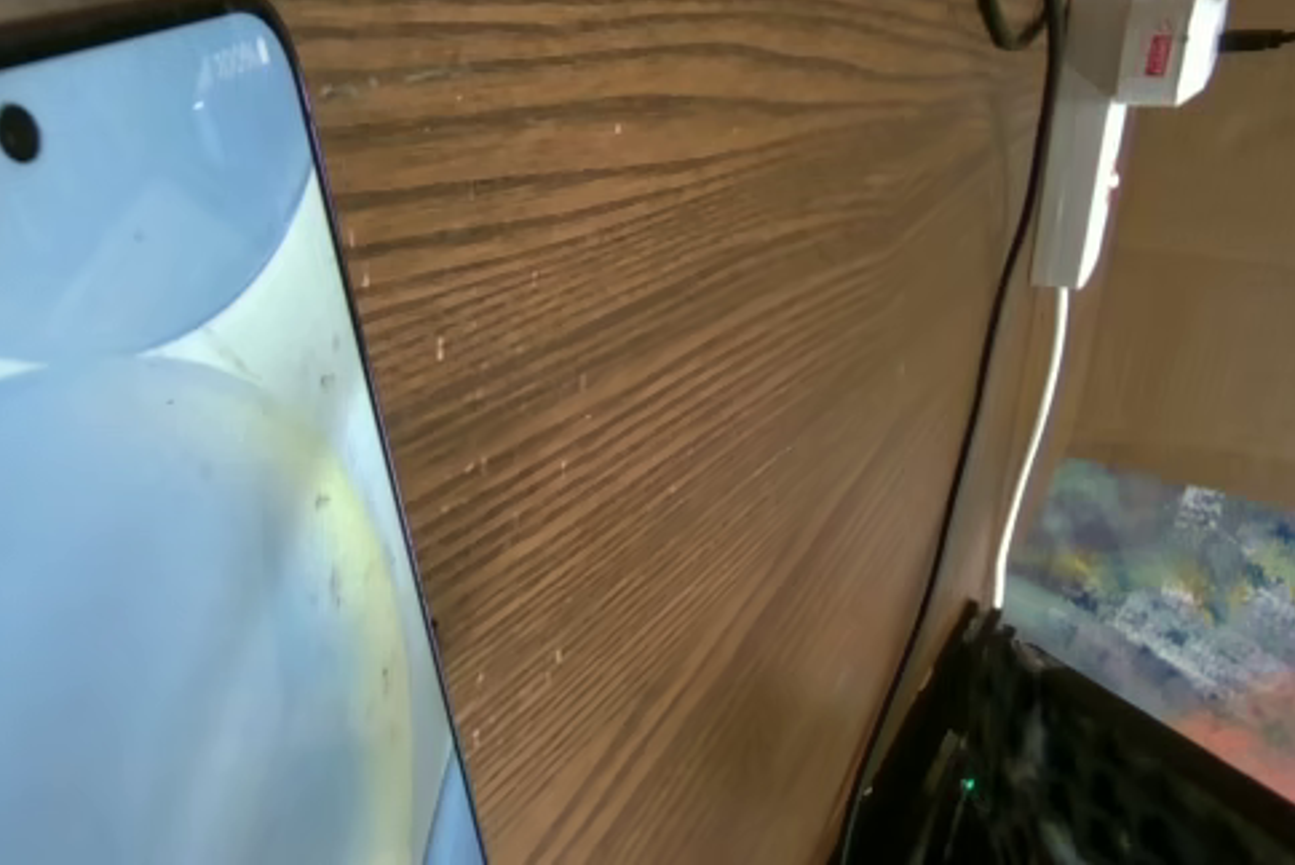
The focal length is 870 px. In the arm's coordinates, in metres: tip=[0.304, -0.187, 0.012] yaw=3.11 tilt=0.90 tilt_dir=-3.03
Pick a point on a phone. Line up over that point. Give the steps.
Phone: at (70, 652)
Going straight down, the gripper lands at: (388, 600)
Gap right in the picture ≈ -0.039 m
Gap up in the picture ≈ 0.017 m (measured in the arm's xy plane; from this camera angle, the point appears below the landing spot)
Picture right, in the arm's axes = (cos(yaw), sin(yaw)) = (cos(3.11), sin(3.11)) = (-1.000, 0.032)
Picture up, in the arm's axes = (-sin(yaw), cos(yaw)) = (-0.032, -1.000)
Move = gap right * picture right + gap up * picture up = -0.039 * (-1.000, 0.032) + 0.017 * (-0.032, -1.000) = (0.038, -0.018) m
Goal = tip + move = (0.304, -0.187) + (0.038, -0.018) = (0.342, -0.205) m
Length of the move = sqrt(0.038^2 + (-0.018)^2) = 0.042 m
Lined up before moving (within 0.02 m)? 0.042 >= 0.02, so no
